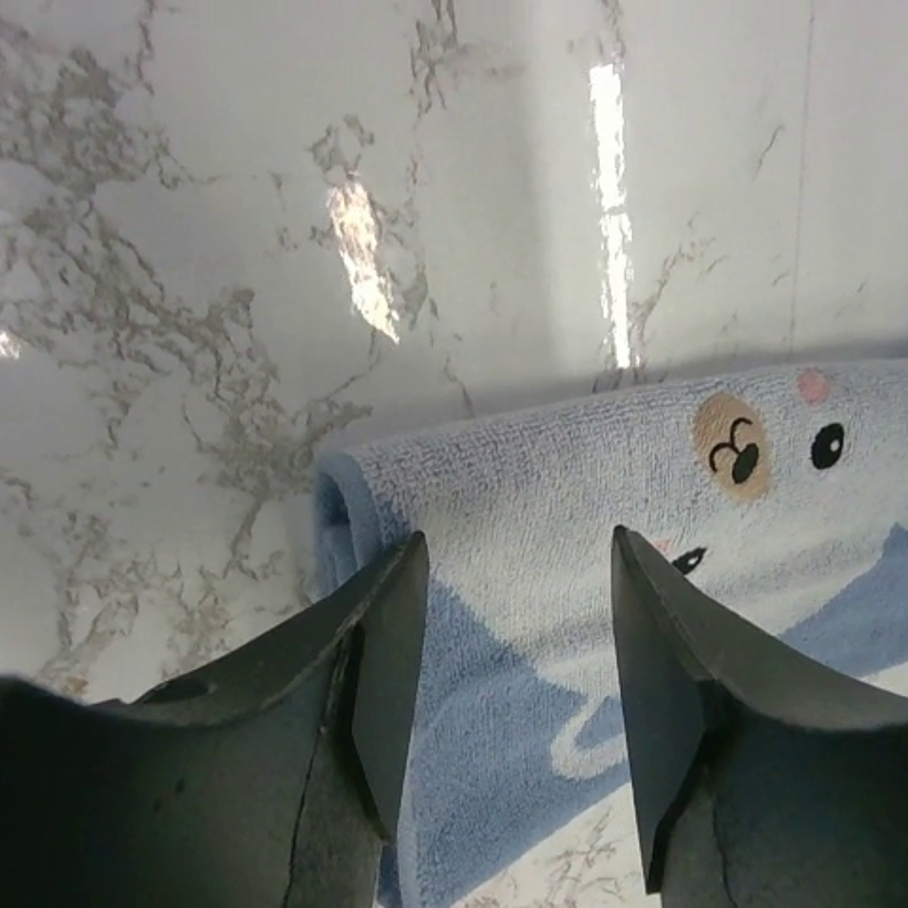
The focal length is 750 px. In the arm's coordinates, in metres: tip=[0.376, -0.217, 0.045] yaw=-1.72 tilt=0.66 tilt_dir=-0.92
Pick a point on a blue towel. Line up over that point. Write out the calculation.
Blue towel: at (842, 502)
Where the gripper would land: (482, 518)
Gap right in the image ≈ 0.123 m
Gap up in the image ≈ -0.028 m (as if seen from straight overhead; perspective puts the point's pixel above the landing spot)
Image right, in the arm's axes = (cos(yaw), sin(yaw)) = (cos(-1.72), sin(-1.72)) = (-0.149, -0.989)
Image up, in the arm's axes = (-sin(yaw), cos(yaw)) = (0.989, -0.149)
Move = gap right × image right + gap up × image up = 0.123 × (-0.149, -0.989) + (-0.028) × (0.989, -0.149) = (-0.046, -0.117) m
Goal = tip + move = (0.376, -0.217) + (-0.046, -0.117) = (0.330, -0.334) m
Length of the move = √((-0.046)² + (-0.117)²) = 0.126 m
Lined up to begin with (within 0.02 m)? 0.126 ≥ 0.02, so no
